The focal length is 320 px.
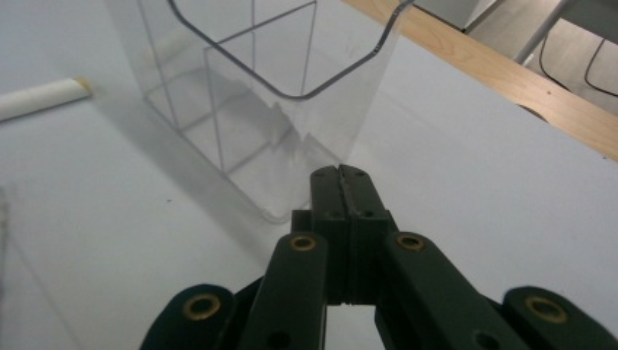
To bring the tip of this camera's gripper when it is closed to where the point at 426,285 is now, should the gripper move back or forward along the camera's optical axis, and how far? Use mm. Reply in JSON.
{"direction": "back", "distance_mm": 55}

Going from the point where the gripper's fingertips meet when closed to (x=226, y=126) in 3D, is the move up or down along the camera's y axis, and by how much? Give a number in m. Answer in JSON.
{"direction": "up", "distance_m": 0.027}

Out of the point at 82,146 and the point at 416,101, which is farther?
the point at 416,101

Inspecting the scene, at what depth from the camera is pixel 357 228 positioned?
0.250 feet

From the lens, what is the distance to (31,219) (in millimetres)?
149

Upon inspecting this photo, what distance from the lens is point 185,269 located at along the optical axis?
0.146m

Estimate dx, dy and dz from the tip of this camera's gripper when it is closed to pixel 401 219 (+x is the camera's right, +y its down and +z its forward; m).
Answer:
(0.043, 0.018, 0.064)

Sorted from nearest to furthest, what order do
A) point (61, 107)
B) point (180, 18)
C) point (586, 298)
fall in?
point (180, 18), point (586, 298), point (61, 107)

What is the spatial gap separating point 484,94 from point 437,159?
91 mm

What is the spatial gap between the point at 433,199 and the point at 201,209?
0.430 feet

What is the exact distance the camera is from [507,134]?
0.228m

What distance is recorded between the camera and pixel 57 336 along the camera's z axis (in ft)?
0.409

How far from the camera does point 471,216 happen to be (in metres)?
0.184

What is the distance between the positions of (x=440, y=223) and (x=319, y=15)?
133 mm

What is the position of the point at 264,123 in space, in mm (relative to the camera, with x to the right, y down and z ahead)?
(-15, -18, 110)

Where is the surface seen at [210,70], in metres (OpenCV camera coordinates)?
(-0.036, -0.038, 0.115)

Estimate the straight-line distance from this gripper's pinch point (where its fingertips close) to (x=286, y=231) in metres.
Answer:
0.058

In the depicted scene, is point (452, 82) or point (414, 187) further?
point (452, 82)

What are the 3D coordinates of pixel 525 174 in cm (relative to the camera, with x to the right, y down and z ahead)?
(14.4, 0.0, 20.9)

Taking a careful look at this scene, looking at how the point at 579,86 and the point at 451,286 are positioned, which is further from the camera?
the point at 579,86

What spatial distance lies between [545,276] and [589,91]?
5.597ft

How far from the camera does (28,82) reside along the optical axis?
0.640 ft

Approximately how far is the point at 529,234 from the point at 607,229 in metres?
0.054

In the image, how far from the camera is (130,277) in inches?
5.52

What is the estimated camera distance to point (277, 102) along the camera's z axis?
9.7 centimetres

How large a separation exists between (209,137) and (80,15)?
0.588 ft

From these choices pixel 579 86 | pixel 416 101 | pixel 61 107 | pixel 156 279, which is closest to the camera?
pixel 156 279
